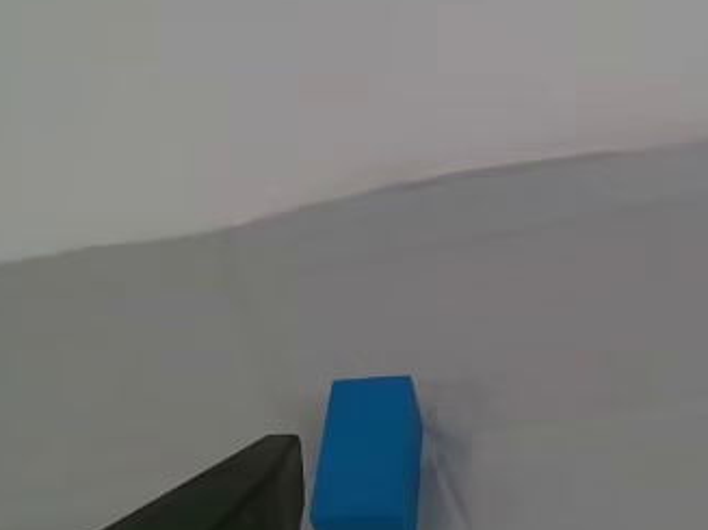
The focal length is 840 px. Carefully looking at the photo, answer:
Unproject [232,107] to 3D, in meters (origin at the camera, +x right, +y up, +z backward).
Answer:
(-0.075, 0.099, -0.549)

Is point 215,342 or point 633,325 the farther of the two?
point 215,342

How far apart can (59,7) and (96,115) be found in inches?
2.74

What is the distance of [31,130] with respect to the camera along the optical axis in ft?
1.85

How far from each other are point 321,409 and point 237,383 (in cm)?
5.8

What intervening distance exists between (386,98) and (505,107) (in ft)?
0.25

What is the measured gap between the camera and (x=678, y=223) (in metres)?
0.49

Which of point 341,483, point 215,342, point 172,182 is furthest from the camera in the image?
point 172,182

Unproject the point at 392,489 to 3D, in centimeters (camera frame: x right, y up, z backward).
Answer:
(1.7, -9.7, -35.7)

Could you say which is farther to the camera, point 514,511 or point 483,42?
point 483,42

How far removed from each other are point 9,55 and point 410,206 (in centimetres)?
26.0

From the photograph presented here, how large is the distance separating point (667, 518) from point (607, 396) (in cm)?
7.4

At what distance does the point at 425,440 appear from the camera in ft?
1.36

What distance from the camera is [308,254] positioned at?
1.812 ft

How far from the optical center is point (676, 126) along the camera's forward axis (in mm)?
539

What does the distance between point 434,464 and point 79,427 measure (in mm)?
206

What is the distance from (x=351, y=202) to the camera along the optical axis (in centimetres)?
58.5

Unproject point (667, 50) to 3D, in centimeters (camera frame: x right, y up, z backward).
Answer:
(19.4, 13.3, -50.8)

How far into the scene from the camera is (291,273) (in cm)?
54.3

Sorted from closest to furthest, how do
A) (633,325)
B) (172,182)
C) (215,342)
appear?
(633,325), (215,342), (172,182)

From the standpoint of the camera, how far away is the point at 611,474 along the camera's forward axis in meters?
0.38

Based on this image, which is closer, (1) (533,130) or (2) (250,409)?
(2) (250,409)

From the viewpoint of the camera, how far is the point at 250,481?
0.292ft
